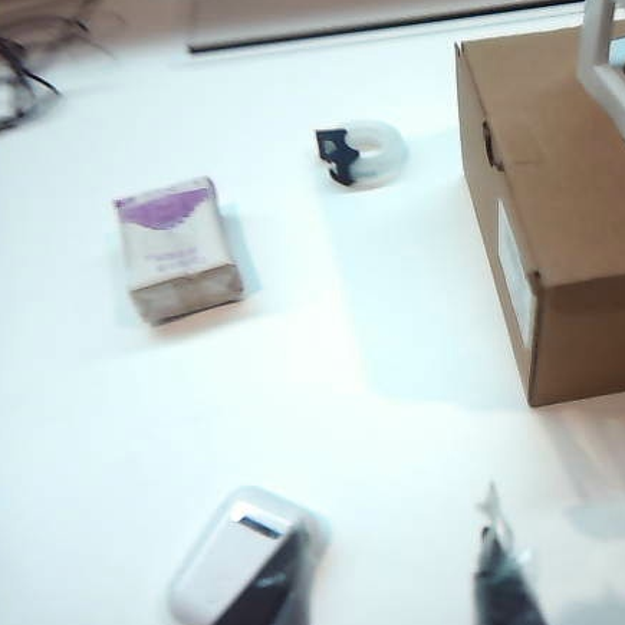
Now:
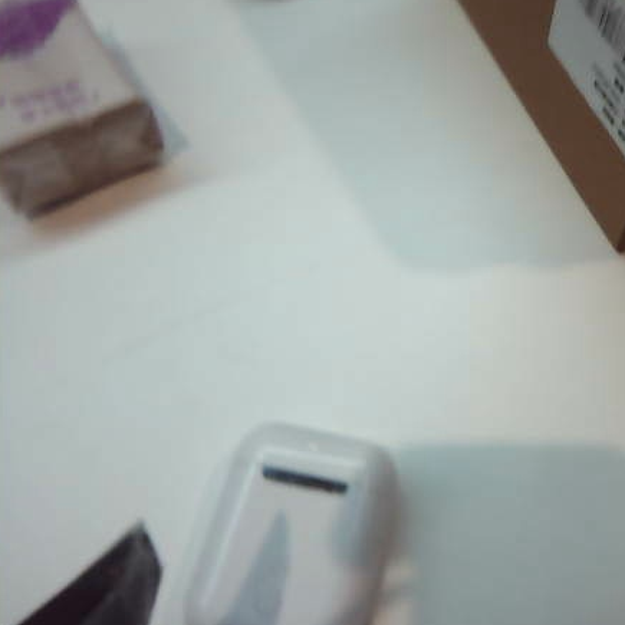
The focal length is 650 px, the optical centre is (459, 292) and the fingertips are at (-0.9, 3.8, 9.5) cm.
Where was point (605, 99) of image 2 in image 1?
[517, 303]
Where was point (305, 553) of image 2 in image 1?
[241, 570]
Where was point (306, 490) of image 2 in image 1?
[255, 532]
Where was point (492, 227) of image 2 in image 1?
[446, 375]
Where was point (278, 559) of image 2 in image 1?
[226, 570]
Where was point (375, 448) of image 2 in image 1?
[307, 513]
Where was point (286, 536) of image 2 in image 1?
[234, 558]
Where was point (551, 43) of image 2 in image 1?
[499, 256]
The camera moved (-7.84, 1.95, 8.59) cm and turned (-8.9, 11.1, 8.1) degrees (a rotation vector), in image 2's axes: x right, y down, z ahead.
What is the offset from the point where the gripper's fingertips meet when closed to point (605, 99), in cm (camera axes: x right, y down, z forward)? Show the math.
In image 1: (517, 303)
Lens distortion: small
With the camera's turn undone = (517, 303) rotated by (8.9, -11.1, -8.1) degrees = (385, 202)
Parallax in x = 385 - 605 = -220 px
Pixels from centre = 385 - 459 = -74 px
Depth = (focal length * move right - pixels from centre * move ahead) / parallax = (650 * (-7.84) - (-74) * 8.59) / (-220) = (-5096 - (-635.66)) / (-220) = -4460.34 / (-220) = 20.3 cm
Right of the camera = (x - centre x) * depth / focal length = (605 - 459) * 20.3 / 650 = 4.6 cm
Down from the camera = (y - centre y) * depth / focal length = (99 - 292) * 20.3 / 650 = -6.0 cm
Offset = (right, down, depth) - fingertips = (4.6, -6.0, 20.3) - (-0.9, 3.8, 9.5) = (5.5, -9.8, 10.8) cm
Between the fingers? no
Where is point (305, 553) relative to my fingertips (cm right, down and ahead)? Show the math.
In image 1: (241, 570)
Lens distortion: small
With the camera's turn undone = (241, 570) rotated by (8.9, -11.1, -8.1) degrees = (144, 511)
Parallax in x = 144 - 305 = -161 px
Pixels from centre = 144 - 459 = -315 px
Depth = (focal length * move right - pixels from centre * move ahead) / parallax = (650 * (-7.84) - (-315) * 8.59) / (-161) = (-5096 - (-2705.85)) / (-161) = -2390.15 / (-161) = 14.8 cm
Right of the camera = (x - centre x) * depth / focal length = (305 - 459) * 14.8 / 650 = -3.5 cm
Down from the camera = (y - centre y) * depth / focal length = (553 - 292) * 14.8 / 650 = 5.9 cm
Offset = (right, down, depth) - fingertips = (-3.5, 5.9, 14.8) - (-0.9, 3.8, 9.5) = (-2.6, 2.1, 5.3) cm
Between the fingers? no
